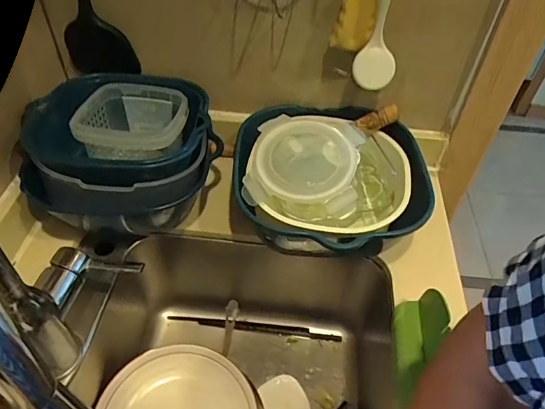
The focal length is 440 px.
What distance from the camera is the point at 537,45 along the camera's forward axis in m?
0.57

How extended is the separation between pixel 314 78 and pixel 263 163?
0.606 feet

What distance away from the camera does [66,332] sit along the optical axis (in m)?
0.48

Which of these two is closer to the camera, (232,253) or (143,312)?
(143,312)

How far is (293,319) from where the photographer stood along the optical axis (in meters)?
0.72

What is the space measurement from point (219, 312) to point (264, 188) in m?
0.31

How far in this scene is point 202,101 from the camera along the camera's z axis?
588mm

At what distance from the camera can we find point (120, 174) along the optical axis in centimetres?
50.6

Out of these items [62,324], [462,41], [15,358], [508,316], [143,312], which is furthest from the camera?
[143,312]

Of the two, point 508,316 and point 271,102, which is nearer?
point 508,316

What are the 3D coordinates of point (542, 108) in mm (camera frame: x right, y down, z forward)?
(1209, -431, 1950)

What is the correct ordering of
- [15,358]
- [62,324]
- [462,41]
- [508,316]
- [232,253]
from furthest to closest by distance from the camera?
[232,253] > [462,41] > [62,324] > [508,316] > [15,358]

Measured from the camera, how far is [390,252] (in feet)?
1.86

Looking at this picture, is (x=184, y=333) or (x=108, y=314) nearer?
(x=108, y=314)

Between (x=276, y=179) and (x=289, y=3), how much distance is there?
23.5 cm

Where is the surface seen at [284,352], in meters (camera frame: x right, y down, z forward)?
(0.019, 0.236, 0.695)

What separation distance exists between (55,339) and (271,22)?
461 millimetres

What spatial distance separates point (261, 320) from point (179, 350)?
0.16 m

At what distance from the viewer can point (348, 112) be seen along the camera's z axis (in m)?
0.65

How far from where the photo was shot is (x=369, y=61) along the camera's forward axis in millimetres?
581

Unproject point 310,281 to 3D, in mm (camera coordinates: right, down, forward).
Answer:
(66, 135, 761)

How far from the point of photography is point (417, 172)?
58.5cm

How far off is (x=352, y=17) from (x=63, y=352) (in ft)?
1.73
